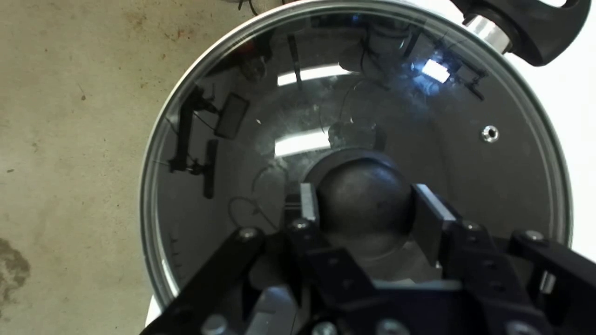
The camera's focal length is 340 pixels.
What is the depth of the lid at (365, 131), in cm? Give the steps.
Actual span ≈ 25.4 cm
Edge pixels: (144, 166), (539, 105)
Span in pixels = √((539 - 144)² + (166 - 105)²) = 400 px
Depth = focal length · actual span / span in pixels = 340 · 25.4 / 400 = 21.6 cm
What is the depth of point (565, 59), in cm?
31.8
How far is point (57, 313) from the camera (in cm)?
105.9
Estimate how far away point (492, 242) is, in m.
0.117
